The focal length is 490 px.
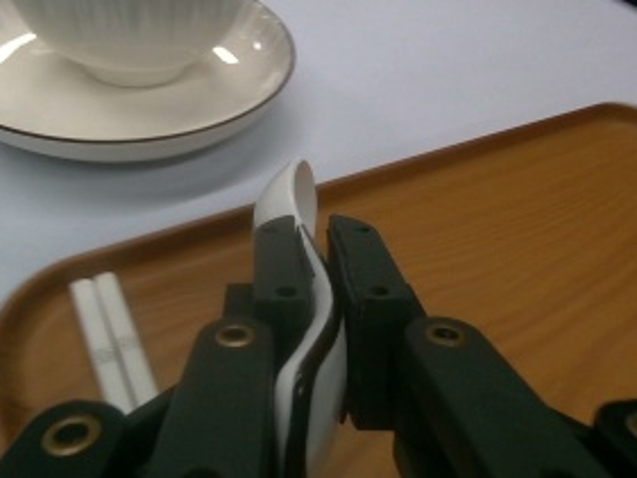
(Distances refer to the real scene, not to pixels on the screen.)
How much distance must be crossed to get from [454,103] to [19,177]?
24.9cm

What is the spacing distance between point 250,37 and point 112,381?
205mm

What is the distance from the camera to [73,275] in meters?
0.160

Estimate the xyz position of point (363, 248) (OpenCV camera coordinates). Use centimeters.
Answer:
(0.8, 0.2, 9.1)

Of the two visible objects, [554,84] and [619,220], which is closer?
[619,220]

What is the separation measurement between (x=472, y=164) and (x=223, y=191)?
0.430 feet

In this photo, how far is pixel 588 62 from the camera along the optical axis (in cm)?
39.5

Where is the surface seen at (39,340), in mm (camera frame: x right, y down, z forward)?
(-89, 33, 149)

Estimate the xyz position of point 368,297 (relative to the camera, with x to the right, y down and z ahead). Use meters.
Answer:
(0.007, 0.009, 0.076)

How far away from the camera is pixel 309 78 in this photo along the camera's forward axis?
299mm

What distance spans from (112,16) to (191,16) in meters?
0.033

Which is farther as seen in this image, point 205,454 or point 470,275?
point 470,275

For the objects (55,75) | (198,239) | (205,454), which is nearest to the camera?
(205,454)

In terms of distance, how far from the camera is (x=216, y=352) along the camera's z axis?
0.067 metres

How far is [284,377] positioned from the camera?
2.74 inches

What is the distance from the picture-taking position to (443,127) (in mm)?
292

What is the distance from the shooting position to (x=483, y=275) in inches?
8.32

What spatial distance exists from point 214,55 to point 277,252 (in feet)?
0.712

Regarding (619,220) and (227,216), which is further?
(619,220)

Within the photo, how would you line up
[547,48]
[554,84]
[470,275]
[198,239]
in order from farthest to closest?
1. [547,48]
2. [554,84]
3. [470,275]
4. [198,239]

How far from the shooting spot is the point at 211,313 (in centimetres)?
17.0

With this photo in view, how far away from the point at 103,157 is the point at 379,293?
0.150 metres

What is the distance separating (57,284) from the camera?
157 millimetres
